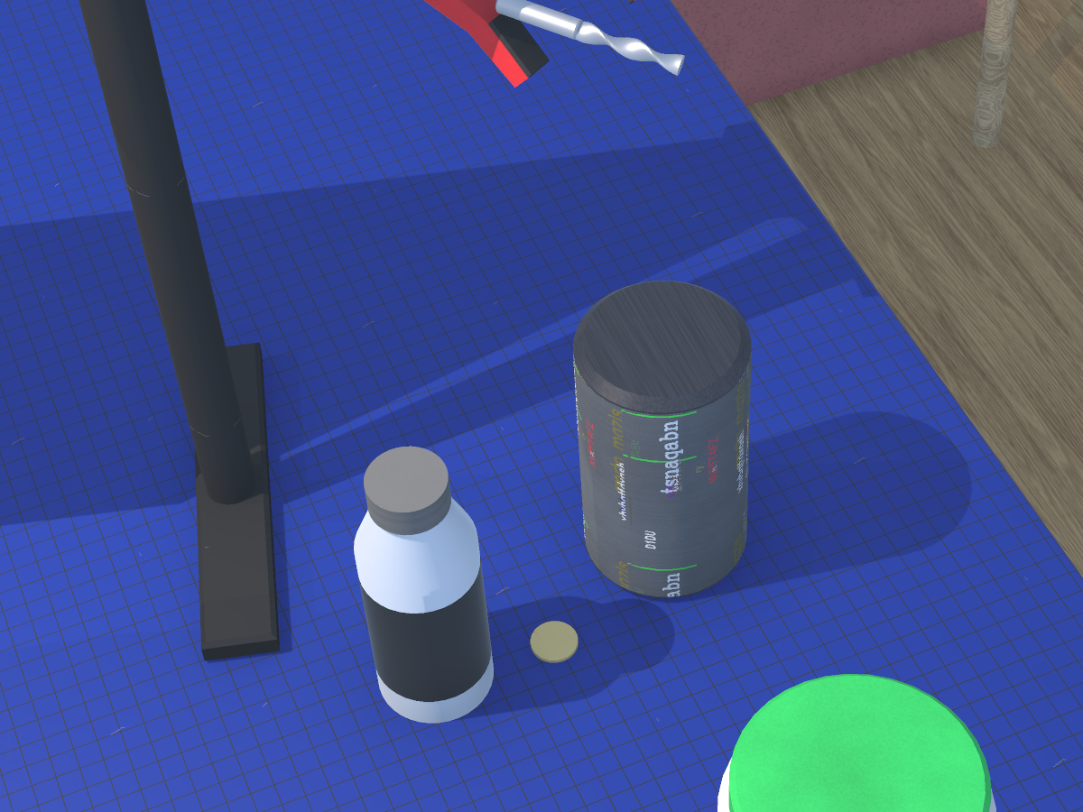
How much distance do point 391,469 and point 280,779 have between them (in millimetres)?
142

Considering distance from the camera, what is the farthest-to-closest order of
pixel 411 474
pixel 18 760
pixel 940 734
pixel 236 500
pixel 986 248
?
pixel 986 248
pixel 236 500
pixel 18 760
pixel 411 474
pixel 940 734

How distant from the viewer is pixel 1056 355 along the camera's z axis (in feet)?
7.041

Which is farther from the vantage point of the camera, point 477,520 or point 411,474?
point 477,520

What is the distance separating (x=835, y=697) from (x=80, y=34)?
617mm

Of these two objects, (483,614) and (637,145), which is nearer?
(483,614)

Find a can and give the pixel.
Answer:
(663,436)

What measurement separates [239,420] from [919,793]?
0.341 meters

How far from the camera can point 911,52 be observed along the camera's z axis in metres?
2.430

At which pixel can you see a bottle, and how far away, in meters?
(422, 589), 0.831 meters

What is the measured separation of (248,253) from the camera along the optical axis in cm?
106.7

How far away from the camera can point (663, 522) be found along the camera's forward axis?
0.886 meters

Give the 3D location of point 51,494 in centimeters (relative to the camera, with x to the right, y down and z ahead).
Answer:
(-20.7, 3.8, 98.0)

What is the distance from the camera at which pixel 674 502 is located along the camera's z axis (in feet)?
2.876

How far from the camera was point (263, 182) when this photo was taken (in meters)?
1.097

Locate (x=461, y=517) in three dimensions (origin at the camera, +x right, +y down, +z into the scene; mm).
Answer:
(-29, 40, 837)

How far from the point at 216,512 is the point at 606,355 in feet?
0.650

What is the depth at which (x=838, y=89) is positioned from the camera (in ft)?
7.869

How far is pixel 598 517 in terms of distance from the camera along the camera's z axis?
35.62 inches
